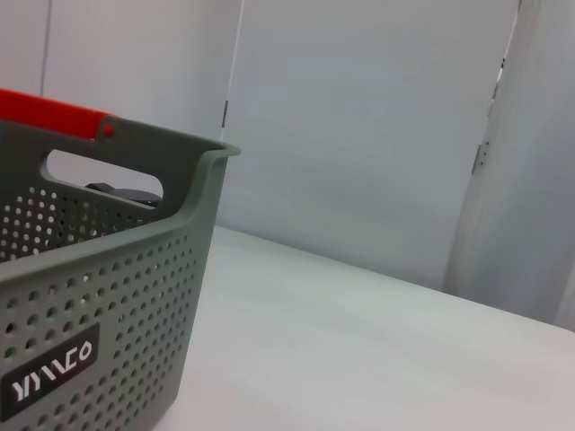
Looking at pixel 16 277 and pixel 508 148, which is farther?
pixel 508 148

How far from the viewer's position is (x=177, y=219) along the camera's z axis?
0.304 meters

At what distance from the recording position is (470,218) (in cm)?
85.0

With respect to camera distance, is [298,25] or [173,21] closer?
[173,21]

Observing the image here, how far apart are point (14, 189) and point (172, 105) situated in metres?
0.324

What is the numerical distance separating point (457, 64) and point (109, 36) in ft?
1.609

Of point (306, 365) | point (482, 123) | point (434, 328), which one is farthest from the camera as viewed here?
point (482, 123)

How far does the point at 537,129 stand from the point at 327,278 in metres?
0.378

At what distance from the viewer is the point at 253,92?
2.891 ft

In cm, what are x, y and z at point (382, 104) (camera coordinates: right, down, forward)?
(15.4, -17.6, 83.9)

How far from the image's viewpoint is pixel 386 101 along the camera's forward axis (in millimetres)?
836

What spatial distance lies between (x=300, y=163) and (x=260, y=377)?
0.473 m

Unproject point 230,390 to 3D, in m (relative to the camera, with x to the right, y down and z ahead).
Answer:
(-0.041, 0.138, 0.443)

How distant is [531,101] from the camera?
80.1cm

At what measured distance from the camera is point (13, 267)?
0.197 m

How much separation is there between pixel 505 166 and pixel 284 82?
1.183 ft

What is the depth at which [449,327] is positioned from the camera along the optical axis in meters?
0.677

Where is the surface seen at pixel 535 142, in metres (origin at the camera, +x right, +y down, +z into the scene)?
(0.372, -0.113, 0.810)

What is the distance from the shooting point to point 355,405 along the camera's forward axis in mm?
456

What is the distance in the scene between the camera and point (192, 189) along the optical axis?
317 millimetres

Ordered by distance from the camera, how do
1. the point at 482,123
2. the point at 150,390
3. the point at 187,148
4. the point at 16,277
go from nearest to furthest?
the point at 16,277
the point at 150,390
the point at 187,148
the point at 482,123

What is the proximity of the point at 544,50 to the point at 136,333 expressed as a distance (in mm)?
729

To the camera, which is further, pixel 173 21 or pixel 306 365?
pixel 173 21
